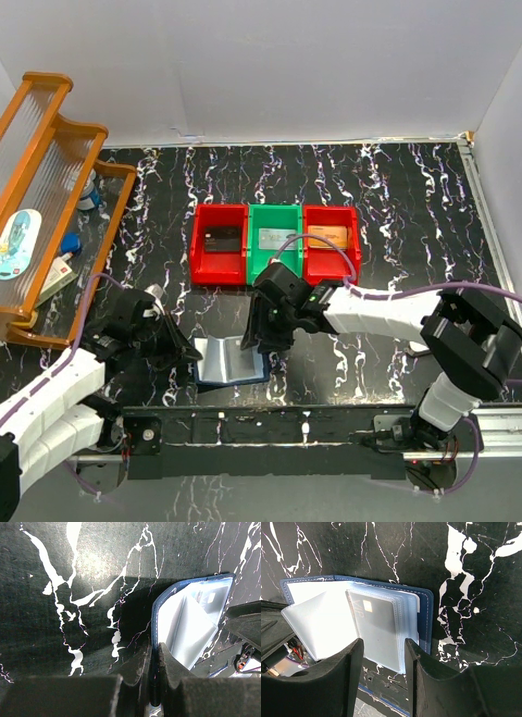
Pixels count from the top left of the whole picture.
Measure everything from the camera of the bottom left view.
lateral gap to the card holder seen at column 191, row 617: right by 3.7 centimeters
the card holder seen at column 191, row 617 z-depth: 17.8 centimeters
